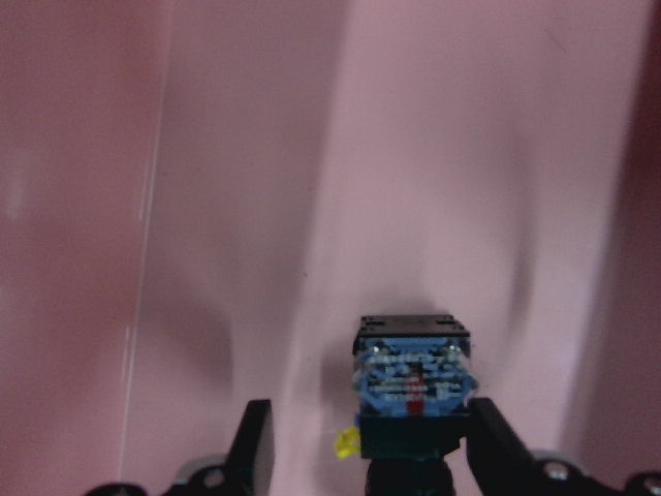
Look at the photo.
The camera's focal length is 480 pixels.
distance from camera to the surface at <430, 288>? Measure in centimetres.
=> It's roughly 16.7 centimeters from the lens.
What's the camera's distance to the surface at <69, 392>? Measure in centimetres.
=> Close to 15.6 centimeters.
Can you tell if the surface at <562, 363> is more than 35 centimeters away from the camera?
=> no
